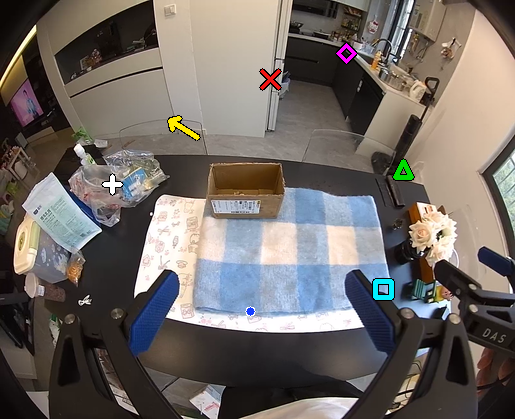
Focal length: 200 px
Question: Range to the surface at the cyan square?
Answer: I'd estimate 0.48 meters.

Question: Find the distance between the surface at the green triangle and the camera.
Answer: Its depth is about 1.42 meters.

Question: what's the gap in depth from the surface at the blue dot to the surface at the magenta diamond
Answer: By about 1.32 meters.

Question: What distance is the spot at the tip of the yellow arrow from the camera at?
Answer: Estimated at 1.64 meters.

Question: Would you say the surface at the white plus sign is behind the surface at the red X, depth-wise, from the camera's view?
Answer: no

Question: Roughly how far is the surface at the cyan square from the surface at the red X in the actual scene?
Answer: approx 1.53 meters

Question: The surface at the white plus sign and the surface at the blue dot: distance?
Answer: I'd say 0.66 meters.

